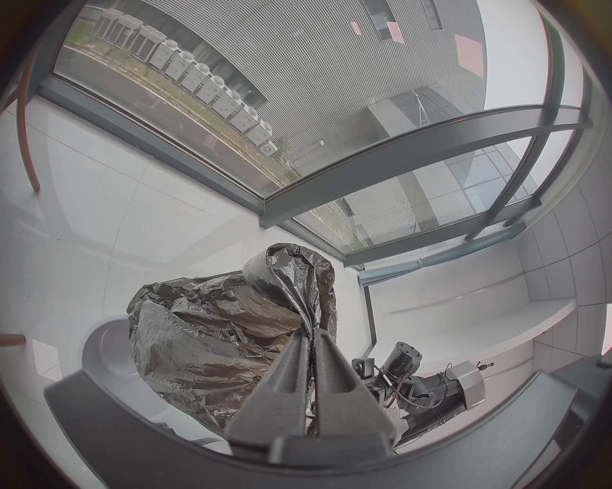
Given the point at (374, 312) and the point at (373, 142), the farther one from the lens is the point at (374, 312).
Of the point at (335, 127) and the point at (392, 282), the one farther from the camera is the point at (392, 282).
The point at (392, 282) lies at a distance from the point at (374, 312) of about 61 cm.
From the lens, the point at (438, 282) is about 218 cm away.
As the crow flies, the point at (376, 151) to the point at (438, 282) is 260 cm.
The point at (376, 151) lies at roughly 63 cm from the camera.
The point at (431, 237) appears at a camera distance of 146 cm.
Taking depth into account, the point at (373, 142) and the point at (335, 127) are 19 cm apart.
